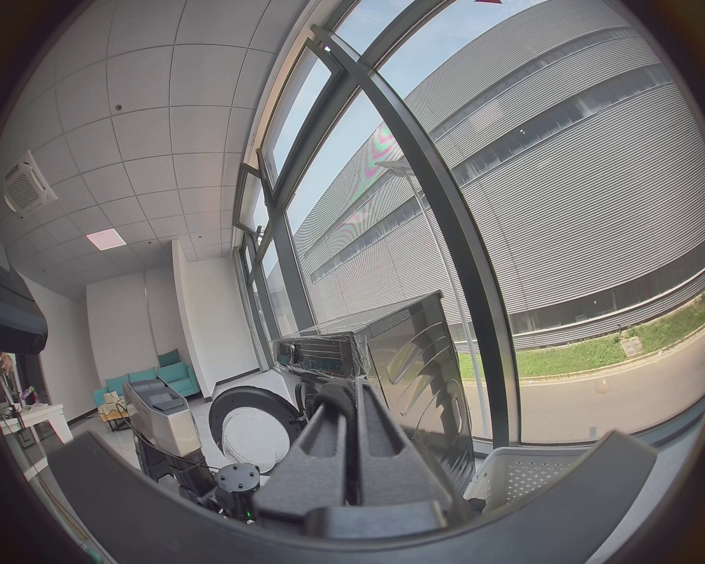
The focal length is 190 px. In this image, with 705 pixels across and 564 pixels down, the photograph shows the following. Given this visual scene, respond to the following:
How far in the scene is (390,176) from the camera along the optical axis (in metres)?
0.849

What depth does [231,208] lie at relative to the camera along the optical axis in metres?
2.780

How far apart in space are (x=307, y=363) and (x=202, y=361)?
3904 mm

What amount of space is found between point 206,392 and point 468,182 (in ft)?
14.467

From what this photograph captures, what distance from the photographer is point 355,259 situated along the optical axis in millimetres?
1175

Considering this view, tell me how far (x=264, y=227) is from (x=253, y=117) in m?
1.405

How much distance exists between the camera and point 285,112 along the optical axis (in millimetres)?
1488

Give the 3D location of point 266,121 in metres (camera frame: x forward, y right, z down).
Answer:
(1.575, -0.927, -1.737)

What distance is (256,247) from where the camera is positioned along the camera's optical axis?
313.6 cm

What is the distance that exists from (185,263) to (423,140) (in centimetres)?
480.1

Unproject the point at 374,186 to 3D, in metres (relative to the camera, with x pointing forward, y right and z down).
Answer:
(0.940, 0.117, -0.506)

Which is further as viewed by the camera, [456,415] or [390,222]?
[390,222]

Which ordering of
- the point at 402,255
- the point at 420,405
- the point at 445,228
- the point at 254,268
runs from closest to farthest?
the point at 420,405
the point at 445,228
the point at 402,255
the point at 254,268

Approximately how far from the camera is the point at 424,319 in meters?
0.505

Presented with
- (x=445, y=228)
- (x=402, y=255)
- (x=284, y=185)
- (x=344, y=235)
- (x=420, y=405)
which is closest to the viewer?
(x=420, y=405)

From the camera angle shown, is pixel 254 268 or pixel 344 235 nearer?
pixel 344 235

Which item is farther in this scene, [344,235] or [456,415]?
[344,235]

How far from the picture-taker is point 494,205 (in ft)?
1.721

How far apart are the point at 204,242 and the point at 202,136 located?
255.1 centimetres

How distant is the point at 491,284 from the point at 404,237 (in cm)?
44.7

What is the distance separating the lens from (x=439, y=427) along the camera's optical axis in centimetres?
43.0

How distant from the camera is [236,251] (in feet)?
13.503

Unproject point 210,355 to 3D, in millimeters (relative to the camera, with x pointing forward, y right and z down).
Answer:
(3400, -3066, 1601)
